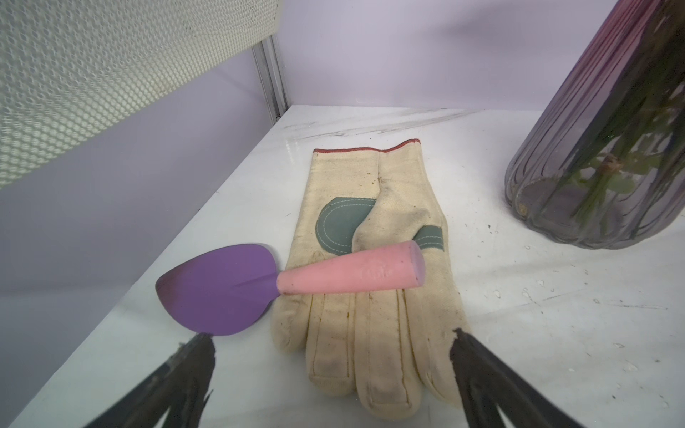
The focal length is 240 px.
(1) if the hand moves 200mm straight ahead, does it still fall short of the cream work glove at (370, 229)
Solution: no
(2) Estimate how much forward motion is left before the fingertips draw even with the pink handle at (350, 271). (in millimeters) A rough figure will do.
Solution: about 58mm
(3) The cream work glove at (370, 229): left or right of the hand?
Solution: right
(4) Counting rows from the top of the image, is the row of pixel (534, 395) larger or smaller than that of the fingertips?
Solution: larger
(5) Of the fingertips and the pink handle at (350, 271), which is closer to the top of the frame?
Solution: the pink handle at (350, 271)
